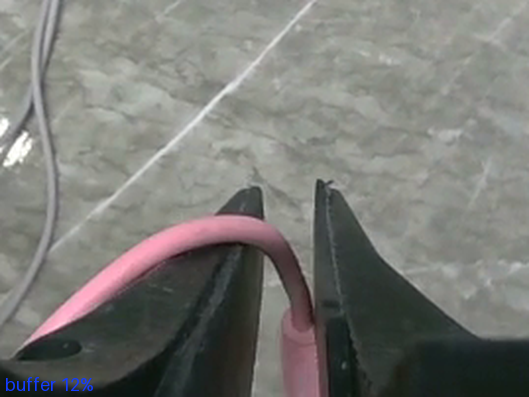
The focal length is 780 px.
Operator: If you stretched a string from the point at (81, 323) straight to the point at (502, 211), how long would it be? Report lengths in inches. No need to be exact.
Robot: about 13 inches
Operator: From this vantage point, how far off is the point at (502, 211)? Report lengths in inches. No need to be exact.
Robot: about 15 inches
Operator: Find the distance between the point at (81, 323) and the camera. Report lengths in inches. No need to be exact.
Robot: about 3 inches
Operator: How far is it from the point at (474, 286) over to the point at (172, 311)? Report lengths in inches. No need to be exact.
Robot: about 12 inches
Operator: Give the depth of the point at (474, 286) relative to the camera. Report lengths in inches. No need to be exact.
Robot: about 15 inches
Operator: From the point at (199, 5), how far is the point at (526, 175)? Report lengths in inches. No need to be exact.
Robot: about 7 inches
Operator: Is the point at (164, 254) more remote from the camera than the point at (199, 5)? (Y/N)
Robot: N
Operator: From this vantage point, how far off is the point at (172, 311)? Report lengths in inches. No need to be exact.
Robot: about 4 inches
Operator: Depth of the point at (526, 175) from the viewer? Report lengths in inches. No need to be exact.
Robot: about 15 inches
